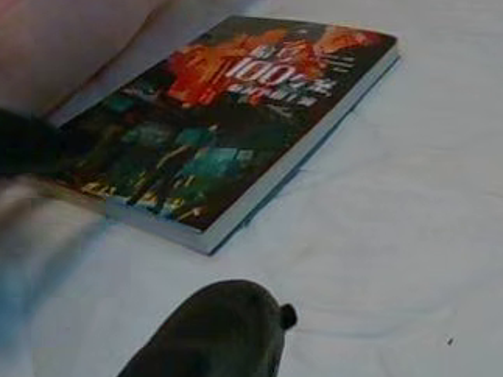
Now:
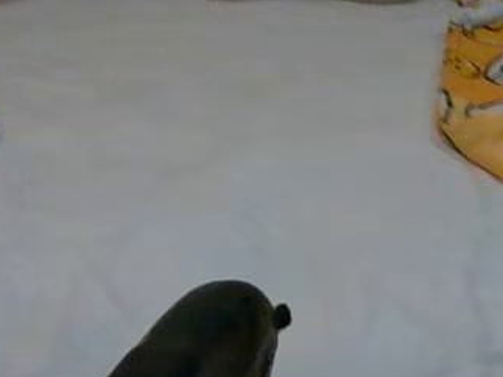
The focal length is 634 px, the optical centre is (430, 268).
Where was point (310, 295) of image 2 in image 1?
out of view
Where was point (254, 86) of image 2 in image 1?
out of view
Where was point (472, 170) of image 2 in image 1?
out of view
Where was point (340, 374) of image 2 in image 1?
out of view
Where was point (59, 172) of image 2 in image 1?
out of view
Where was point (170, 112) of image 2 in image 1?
out of view
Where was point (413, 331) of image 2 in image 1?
out of view
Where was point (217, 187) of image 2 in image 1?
out of view
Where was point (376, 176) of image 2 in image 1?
out of view
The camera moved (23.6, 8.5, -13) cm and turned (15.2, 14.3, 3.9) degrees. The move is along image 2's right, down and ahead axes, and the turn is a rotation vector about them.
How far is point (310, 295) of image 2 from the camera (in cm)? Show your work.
Same point in image 1: out of view, so can't triangulate
Estimated depth ≈ 37.4 cm
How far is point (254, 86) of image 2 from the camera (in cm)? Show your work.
Same point in image 1: out of view, so can't triangulate
Estimated depth ≈ 69.6 cm
